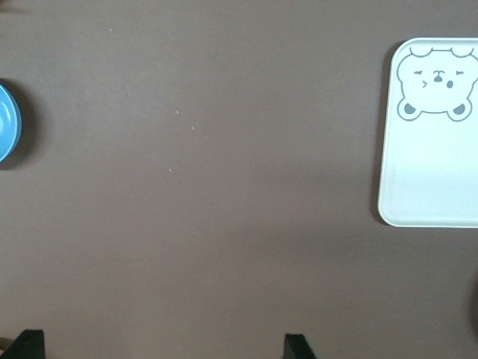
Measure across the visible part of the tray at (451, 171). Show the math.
Actual size ≈ 26.8 cm
Edges: (450, 226), (452, 38)
Size in pixels = √((452 − 450)² + (226 − 38)²) = 188 px
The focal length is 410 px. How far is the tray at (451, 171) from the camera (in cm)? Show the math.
Depth = focal length × actual size / size in pixels = 410 × 26.8 / 188 = 58.4 cm
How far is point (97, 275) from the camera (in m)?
0.643
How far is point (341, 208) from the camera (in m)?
0.609
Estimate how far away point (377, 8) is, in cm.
55.7
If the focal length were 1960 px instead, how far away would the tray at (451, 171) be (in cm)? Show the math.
Depth = focal length × actual size / size in pixels = 1960 × 26.8 / 188 = 279.4 cm
